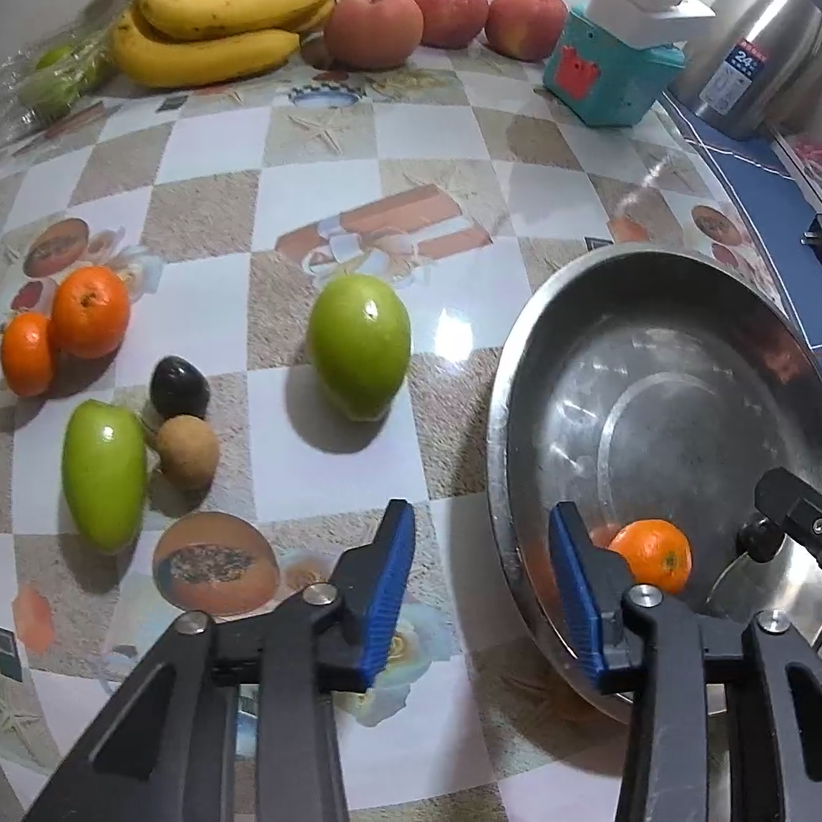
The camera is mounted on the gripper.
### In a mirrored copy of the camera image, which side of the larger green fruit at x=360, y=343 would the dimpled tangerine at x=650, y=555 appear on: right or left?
left

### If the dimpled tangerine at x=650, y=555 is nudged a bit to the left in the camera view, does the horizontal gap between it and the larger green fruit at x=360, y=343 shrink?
yes

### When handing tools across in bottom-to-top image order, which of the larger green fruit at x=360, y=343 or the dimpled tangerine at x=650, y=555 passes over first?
the dimpled tangerine

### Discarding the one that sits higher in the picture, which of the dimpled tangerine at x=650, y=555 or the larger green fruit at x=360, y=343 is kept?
the dimpled tangerine

